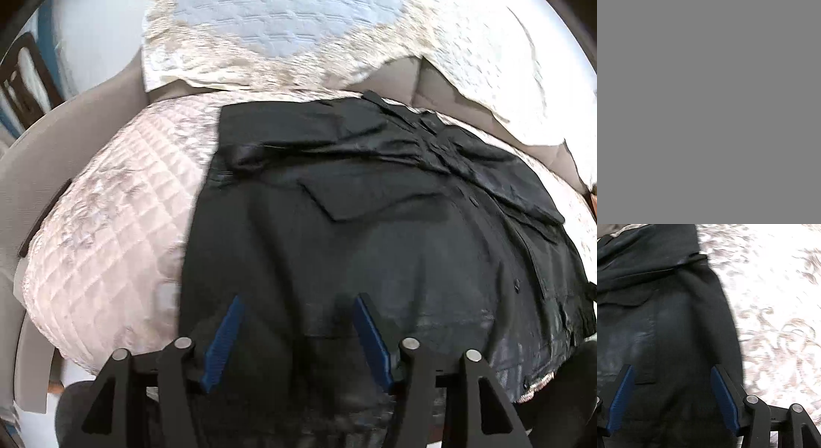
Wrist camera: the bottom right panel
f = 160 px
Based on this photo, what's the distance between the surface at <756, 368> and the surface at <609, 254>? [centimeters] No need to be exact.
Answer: Roughly 29 centimeters in a straight line.
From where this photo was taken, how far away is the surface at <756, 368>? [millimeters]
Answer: Approximately 129 millimeters.
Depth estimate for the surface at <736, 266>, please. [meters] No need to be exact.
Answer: Maybe 0.19 meters.
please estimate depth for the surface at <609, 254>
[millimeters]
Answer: 228 millimeters from the camera.
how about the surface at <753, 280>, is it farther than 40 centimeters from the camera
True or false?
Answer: False.
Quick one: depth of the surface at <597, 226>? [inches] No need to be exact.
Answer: Its depth is about 14 inches.
